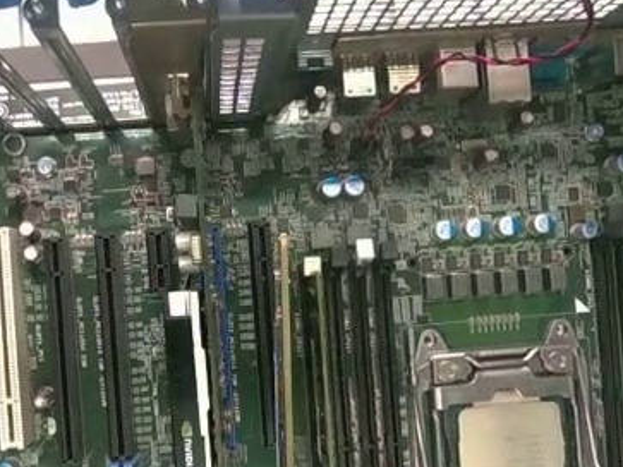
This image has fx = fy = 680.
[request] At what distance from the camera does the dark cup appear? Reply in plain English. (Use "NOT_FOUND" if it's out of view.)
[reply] NOT_FOUND
[request] How far does the spot at pixel (9, 390) lie from the point of view of this shot? Reply in plain English.
[reply] The distance between the lens and the spot at pixel (9, 390) is 247 mm.
[request] camera to the CPU socket distance pls
Reply in plain English. (Use "NOT_FOUND" if it's out of view.)
[reply] The range from the camera to the CPU socket is 281 mm.
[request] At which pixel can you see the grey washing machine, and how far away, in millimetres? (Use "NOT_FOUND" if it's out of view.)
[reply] NOT_FOUND
